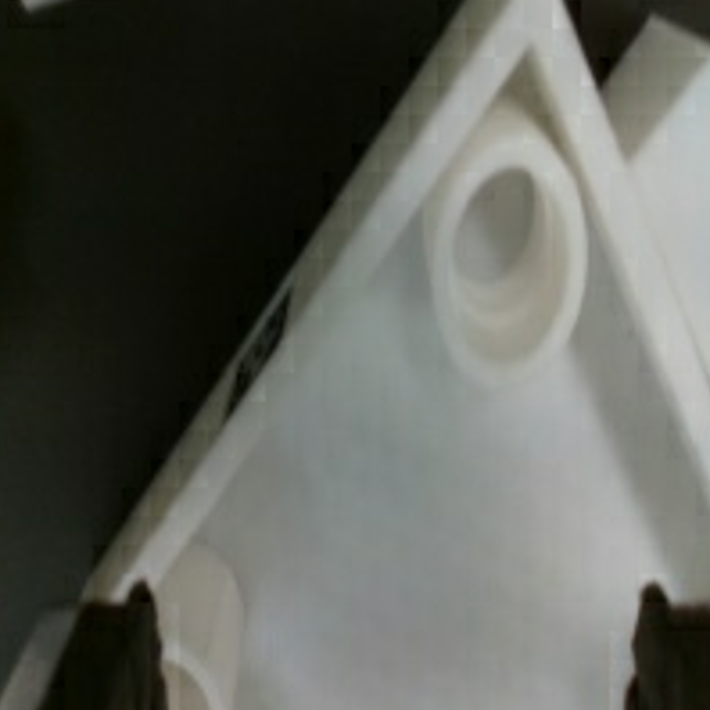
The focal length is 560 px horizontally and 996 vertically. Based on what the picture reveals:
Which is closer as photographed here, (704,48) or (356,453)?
(704,48)

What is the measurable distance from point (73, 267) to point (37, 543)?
5.6 centimetres

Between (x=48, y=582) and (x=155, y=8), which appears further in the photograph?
(x=48, y=582)

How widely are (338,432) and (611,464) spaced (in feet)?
0.25

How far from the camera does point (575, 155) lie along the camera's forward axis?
0.12m

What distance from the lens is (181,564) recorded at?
162 millimetres

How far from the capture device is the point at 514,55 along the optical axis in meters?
0.11

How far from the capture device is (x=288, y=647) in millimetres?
180

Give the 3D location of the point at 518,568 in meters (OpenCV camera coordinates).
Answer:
(0.049, 0.036, 0.170)

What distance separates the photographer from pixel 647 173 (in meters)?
0.12

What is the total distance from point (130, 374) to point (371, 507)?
7.2 centimetres

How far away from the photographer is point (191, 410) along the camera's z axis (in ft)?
0.53

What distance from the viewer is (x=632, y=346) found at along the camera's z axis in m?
0.15

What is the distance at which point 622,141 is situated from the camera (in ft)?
0.40

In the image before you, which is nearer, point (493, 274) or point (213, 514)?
point (493, 274)

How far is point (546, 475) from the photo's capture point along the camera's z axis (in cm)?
16.2

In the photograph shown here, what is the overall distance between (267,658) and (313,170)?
91 millimetres

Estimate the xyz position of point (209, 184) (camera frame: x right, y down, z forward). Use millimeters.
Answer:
(-37, -25, 145)

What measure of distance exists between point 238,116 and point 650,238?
9.5 cm

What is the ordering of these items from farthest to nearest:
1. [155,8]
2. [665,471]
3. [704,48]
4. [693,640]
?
[665,471] → [155,8] → [704,48] → [693,640]

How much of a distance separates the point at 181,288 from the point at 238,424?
1.34 inches

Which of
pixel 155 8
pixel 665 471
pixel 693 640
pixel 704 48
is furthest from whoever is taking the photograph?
pixel 665 471

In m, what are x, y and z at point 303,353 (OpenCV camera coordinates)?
(-0.012, 0.000, 0.127)
